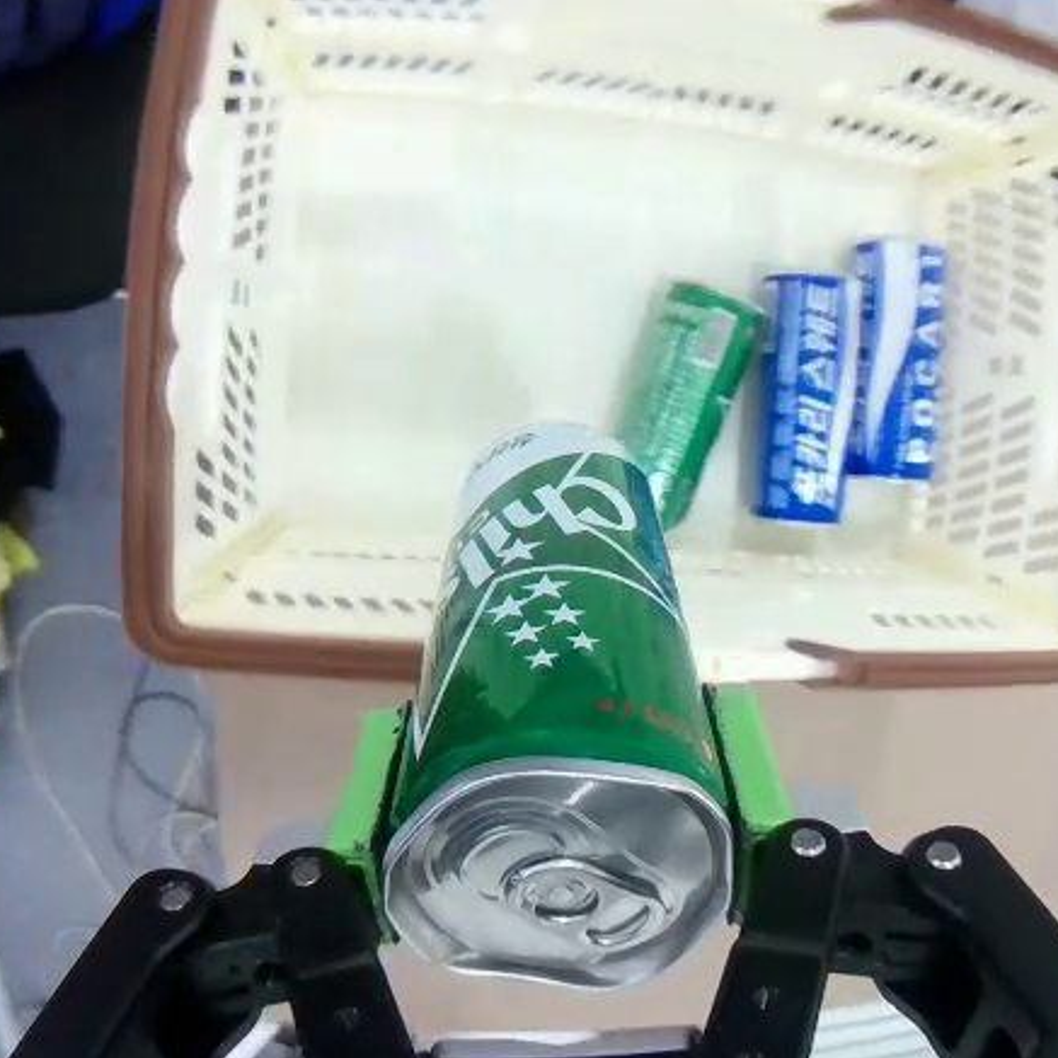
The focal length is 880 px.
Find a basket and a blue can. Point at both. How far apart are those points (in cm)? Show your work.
Basket: pixel (441, 144), depth ≈ 43.6 cm
Blue can: pixel (812, 361), depth ≈ 42.2 cm
Difference in the image plane ≈ 22.4 cm
Depth difference = 43.6 - 42.2 = 1.4 cm
Distance = √(difference in the image plane² + depth difference²) = √(22.4² + 1.4²) = 22.4 cm
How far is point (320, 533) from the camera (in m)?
0.455
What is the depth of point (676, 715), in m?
0.122
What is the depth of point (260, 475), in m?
0.421
